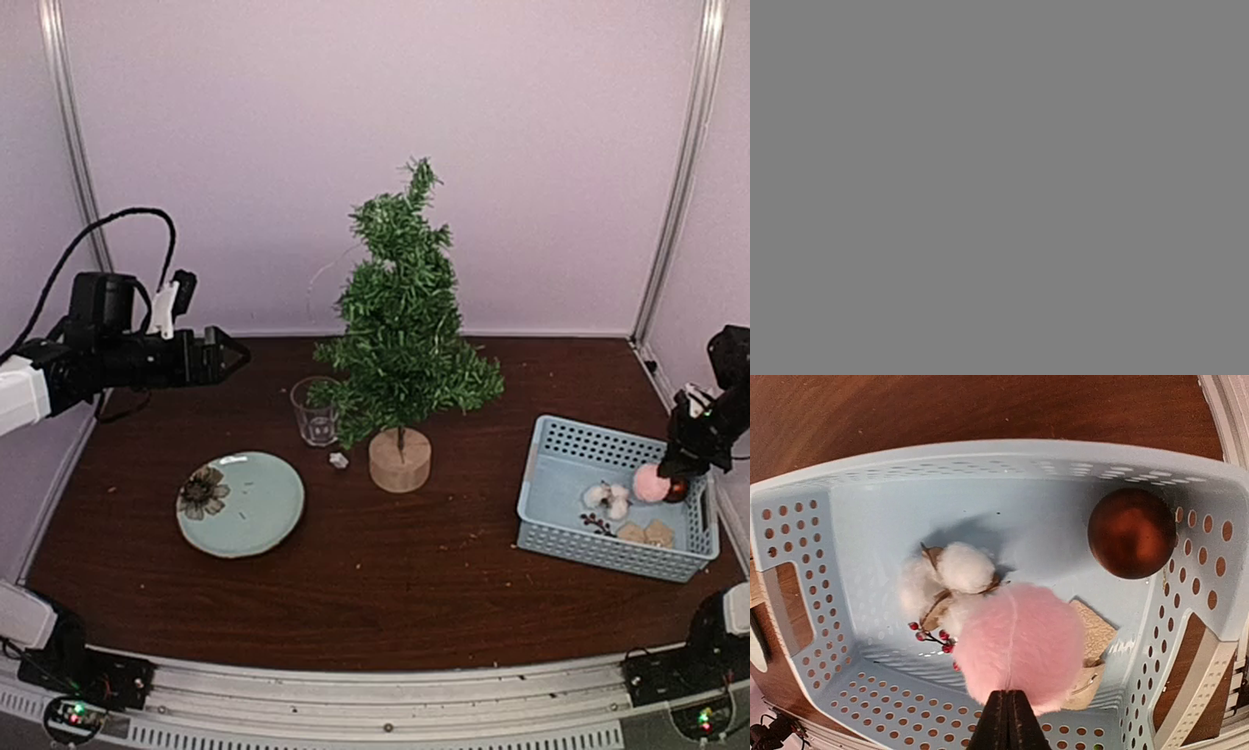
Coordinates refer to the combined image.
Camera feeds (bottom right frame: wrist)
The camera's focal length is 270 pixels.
Prompt: In terms of depth, which comes first from the camera: the dark red ball at column 1132, row 533 or the basket at column 851, row 516?
Response: The dark red ball.

Prompt: the depth at the fluffy pink pompom at column 1019, row 645?
Response: 0.092 meters.

Prompt: closest to cam between point column 900, row 502 and point column 1031, row 401?
Response: Point column 1031, row 401.

Prompt: camera to point column 1059, row 416 longer than camera to point column 804, row 476?
Response: Yes.

Prompt: How much is the distance from point column 952, row 589 to point column 916, row 526?
Response: 0.058 meters.

